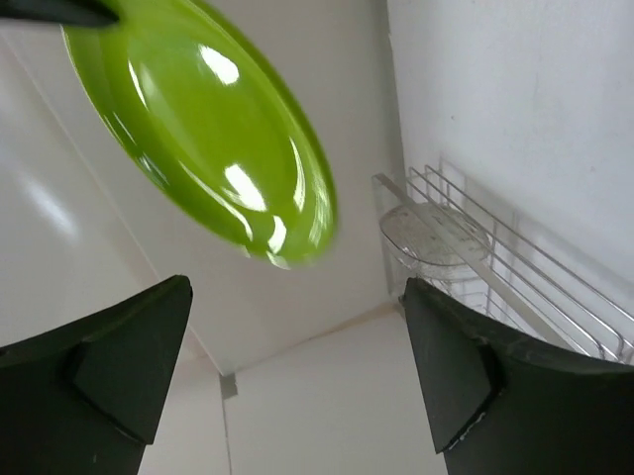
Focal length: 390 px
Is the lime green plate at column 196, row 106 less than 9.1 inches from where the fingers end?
Yes
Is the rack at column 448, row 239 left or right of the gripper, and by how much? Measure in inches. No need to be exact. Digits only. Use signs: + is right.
7
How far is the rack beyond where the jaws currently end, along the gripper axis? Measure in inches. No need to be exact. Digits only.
9
